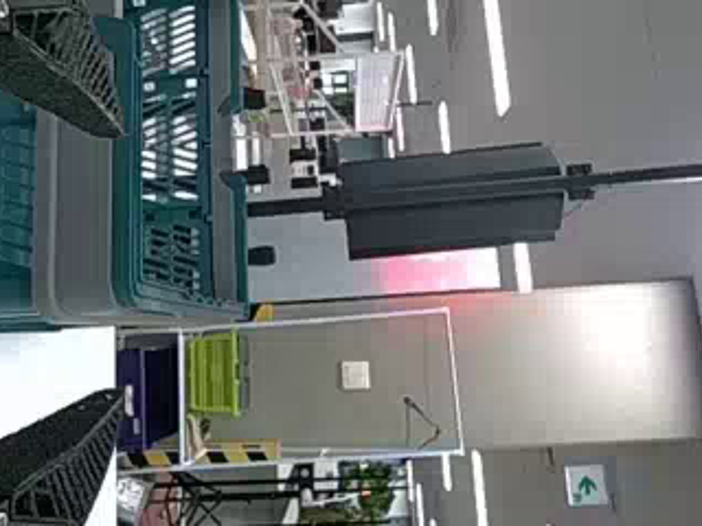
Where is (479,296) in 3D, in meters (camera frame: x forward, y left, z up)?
(2.245, -0.586, -0.157)

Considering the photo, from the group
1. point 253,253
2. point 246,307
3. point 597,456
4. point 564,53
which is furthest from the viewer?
point 564,53

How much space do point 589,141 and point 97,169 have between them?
329.0 centimetres

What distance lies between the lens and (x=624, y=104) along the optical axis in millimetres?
2721

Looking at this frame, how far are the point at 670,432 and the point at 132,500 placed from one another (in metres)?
2.36

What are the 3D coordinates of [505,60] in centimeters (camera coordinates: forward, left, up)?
(432.9, -137.0, 181.2)

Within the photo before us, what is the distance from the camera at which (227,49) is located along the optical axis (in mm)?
592

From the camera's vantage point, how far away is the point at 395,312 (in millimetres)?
2070

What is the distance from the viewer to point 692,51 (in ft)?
7.41

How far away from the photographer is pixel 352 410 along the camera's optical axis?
217.2 centimetres

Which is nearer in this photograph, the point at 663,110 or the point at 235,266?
the point at 235,266

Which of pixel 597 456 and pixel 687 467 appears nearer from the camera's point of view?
pixel 687 467

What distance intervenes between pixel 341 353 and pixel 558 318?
99.7 cm

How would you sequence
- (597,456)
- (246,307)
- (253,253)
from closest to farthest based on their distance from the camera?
(246,307) → (253,253) → (597,456)

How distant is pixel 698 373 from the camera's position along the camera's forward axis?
7.130 feet

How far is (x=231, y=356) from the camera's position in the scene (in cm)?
192.0

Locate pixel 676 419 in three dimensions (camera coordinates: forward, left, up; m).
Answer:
(2.142, -1.395, -0.675)

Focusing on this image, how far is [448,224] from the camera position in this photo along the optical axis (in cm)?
160.1

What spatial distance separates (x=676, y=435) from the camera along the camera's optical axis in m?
2.13

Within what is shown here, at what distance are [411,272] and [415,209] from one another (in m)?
0.80

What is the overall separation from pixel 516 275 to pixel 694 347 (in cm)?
155.5

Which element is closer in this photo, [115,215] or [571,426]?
[115,215]

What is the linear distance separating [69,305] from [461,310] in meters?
2.11
